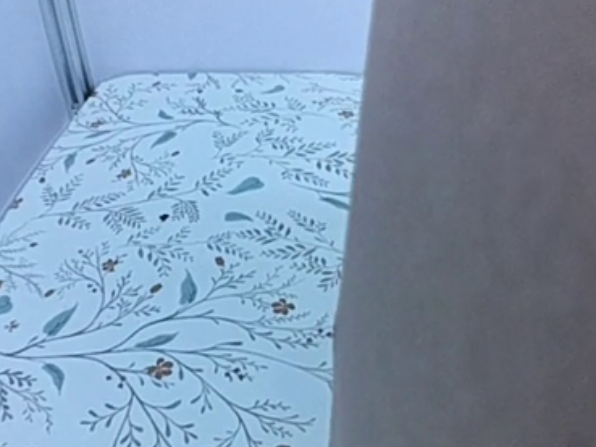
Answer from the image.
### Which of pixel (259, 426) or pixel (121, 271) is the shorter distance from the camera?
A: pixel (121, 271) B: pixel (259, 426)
B

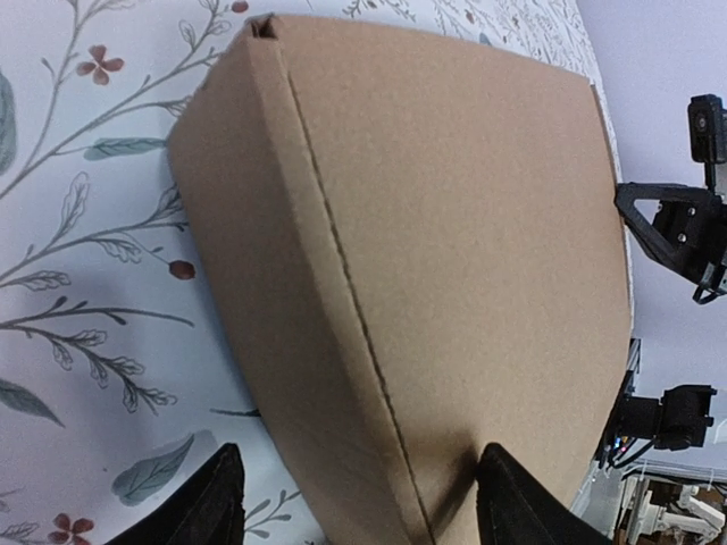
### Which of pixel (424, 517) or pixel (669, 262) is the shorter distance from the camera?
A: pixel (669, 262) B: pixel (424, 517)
B

